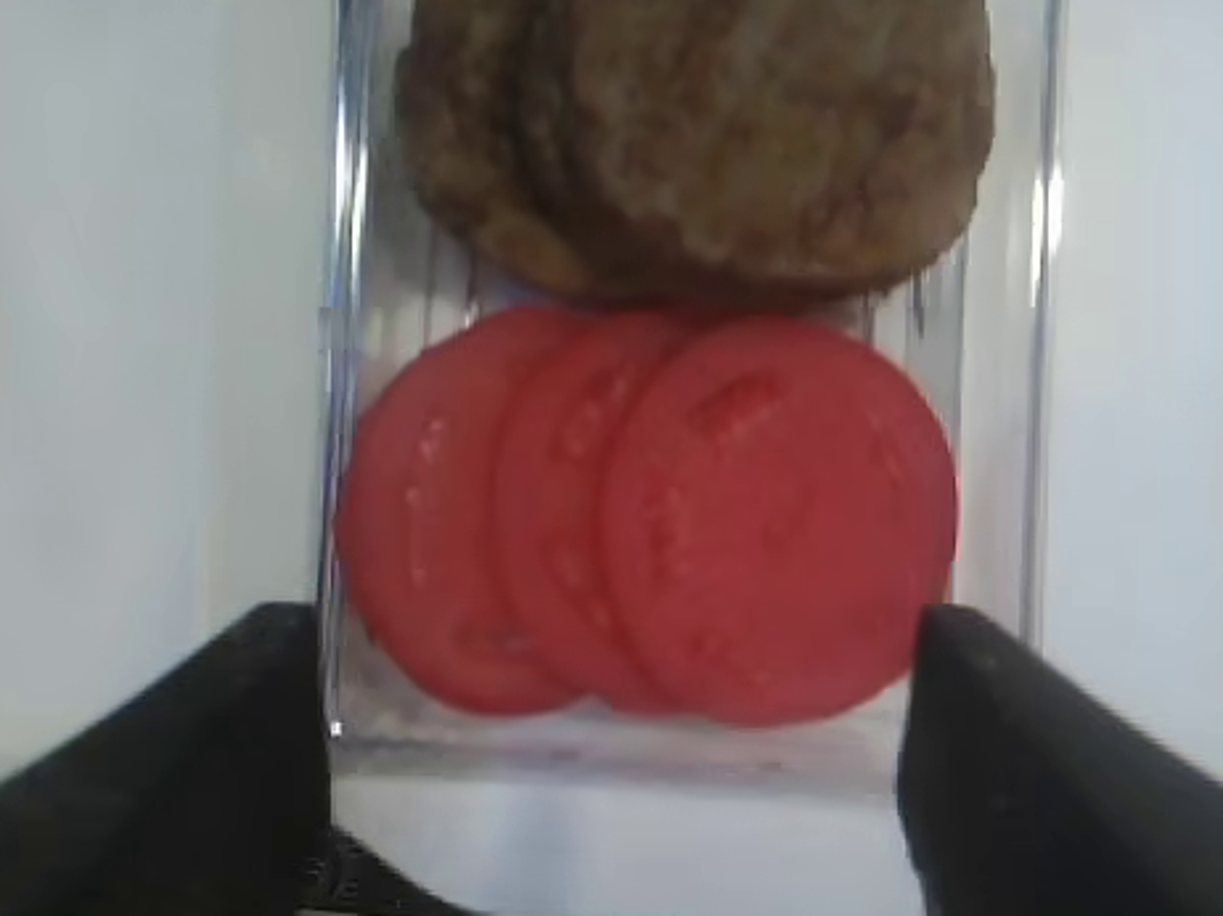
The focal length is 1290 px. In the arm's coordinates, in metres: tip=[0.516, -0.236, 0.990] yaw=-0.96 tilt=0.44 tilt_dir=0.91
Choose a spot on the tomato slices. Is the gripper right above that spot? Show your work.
Tomato slices: at (649, 514)
Spot straight below the gripper: (702, 595)
Error right in the image ~ -0.010 m
Error up in the image ~ 0.015 m
Image right, in the arm's axes = (cos(yaw), sin(yaw)) = (cos(-0.96), sin(-0.96)) = (0.574, -0.819)
Image up, in the arm's axes = (-sin(yaw), cos(yaw)) = (0.819, 0.574)
Move = error right * image right + error up * image up = -0.010 * (0.574, -0.819) + 0.015 * (0.819, 0.574) = (0.007, 0.017) m
New position = tip + move = (0.516, -0.236) + (0.007, 0.017) = (0.523, -0.219) m
Length of the move = sqrt(0.007**2 + 0.017**2) = 0.018 m
Lined up (within 0.02 m)? 0.018 < 0.02, so yes
